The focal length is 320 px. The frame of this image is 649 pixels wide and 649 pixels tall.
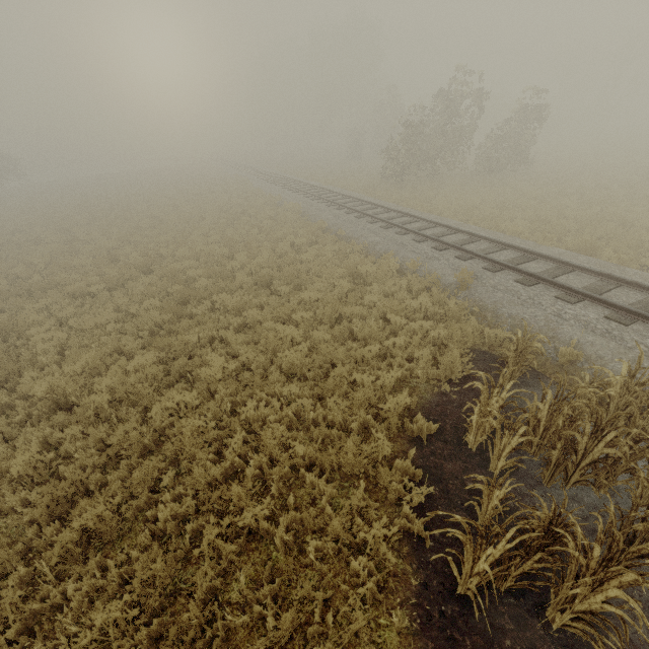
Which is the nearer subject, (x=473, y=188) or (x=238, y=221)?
(x=238, y=221)

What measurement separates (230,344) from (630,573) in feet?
27.7

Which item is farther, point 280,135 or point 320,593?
point 280,135

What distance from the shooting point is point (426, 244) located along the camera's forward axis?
42.3 ft

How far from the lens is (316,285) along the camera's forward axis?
37.1ft

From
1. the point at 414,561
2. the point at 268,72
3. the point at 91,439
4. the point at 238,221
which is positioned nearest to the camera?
the point at 414,561

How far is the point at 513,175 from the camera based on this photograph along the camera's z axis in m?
24.6

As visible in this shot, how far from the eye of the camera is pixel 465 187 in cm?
2217

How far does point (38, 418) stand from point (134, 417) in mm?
2514

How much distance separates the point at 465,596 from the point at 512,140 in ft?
93.2

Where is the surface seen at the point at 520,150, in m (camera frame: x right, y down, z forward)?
(14.17, -12.56, 23.44)

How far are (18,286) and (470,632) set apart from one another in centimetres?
1715

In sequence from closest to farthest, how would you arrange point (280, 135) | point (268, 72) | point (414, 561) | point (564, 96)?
point (414, 561), point (564, 96), point (268, 72), point (280, 135)

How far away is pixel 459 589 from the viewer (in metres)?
4.06

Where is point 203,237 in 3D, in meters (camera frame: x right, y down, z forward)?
(-6.31, -4.52, 16.91)

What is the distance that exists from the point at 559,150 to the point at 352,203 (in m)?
28.8

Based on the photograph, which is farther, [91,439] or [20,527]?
[91,439]

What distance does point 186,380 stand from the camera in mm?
8039

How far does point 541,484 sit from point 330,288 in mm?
7993

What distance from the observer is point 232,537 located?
4695mm

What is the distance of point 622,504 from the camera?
4906 mm

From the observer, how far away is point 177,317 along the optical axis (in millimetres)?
10289
